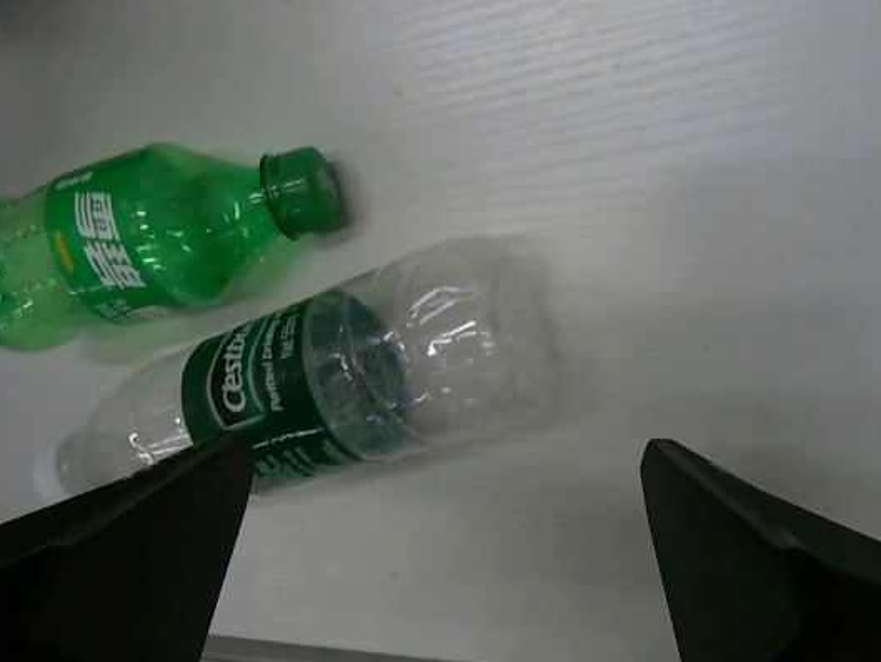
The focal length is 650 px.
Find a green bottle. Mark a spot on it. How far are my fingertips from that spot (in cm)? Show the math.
Where the fingertips would meet: pixel (445, 454), depth ≈ 14.9 cm
Green bottle: pixel (137, 237), depth ≈ 22.6 cm
Forward = object depth - fingertip depth = 22.6 - 14.9 = 7.7 cm
Right of the fingertips ≈ -11.1 cm
Down from the fingertips ≈ -6.7 cm
Total distance = √(forward² + right² + down²) = √(7.7² + (-11.1)² + (-6.7)²) = 15.1 cm
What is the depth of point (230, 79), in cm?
26.1
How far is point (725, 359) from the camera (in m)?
0.23
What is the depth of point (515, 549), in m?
0.27
